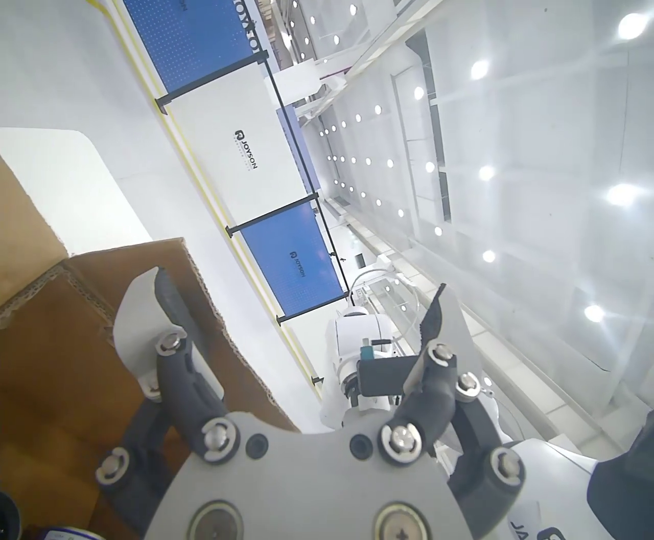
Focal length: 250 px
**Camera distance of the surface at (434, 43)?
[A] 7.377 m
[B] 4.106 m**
B

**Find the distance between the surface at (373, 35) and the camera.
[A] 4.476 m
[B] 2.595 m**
A

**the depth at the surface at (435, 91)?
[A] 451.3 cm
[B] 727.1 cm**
A

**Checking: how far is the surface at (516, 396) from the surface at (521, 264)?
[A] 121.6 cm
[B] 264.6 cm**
B

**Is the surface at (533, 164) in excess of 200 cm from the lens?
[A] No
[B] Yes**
B

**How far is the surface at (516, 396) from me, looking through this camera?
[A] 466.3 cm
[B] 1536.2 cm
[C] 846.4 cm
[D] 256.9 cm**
A

